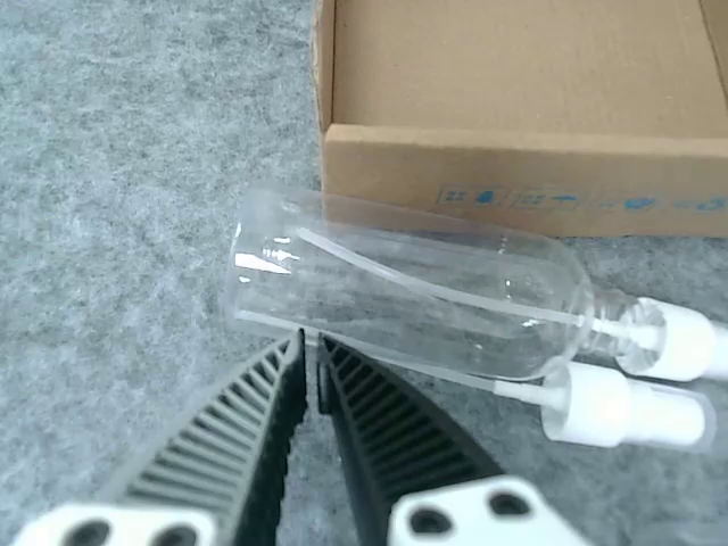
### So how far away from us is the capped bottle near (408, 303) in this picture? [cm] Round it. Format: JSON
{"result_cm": 15}

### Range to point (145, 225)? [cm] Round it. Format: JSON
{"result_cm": 17}

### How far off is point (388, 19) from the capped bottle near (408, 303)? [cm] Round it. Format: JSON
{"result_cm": 12}

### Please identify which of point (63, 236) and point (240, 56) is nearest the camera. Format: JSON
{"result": "point (63, 236)"}

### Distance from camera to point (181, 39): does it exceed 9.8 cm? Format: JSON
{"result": true}

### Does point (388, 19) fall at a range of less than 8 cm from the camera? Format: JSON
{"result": false}

